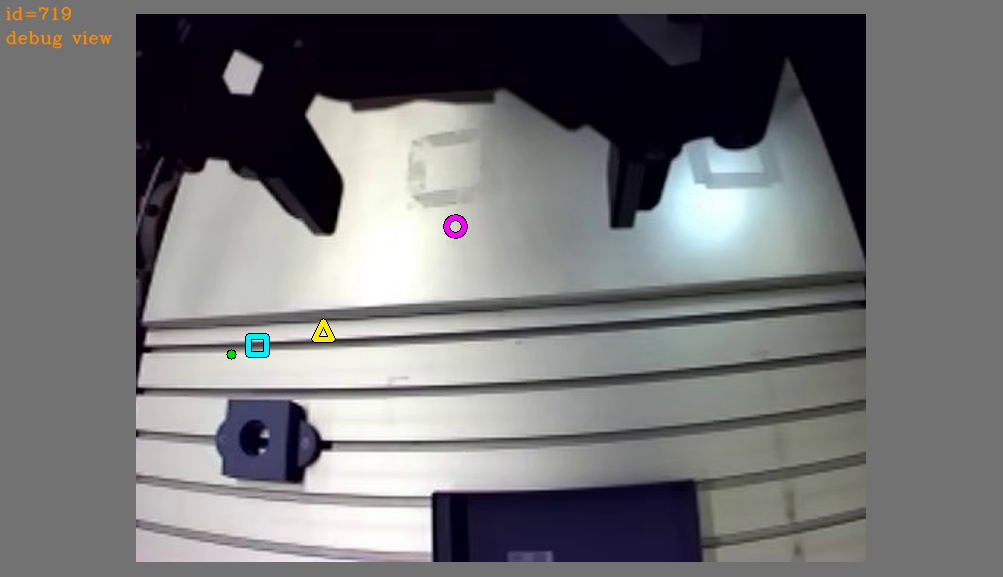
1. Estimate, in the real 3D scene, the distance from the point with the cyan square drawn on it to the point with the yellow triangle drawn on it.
Roughly 8.2 cm.
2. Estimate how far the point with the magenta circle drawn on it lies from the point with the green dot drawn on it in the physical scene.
Roughly 27.6 cm.
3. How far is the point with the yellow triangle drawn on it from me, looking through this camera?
Roughly 53.8 cm.
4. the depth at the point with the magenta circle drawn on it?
Roughly 55.2 cm.
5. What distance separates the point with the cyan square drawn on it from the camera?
Roughly 54.7 cm.
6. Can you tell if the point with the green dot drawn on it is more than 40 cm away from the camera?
Yes.
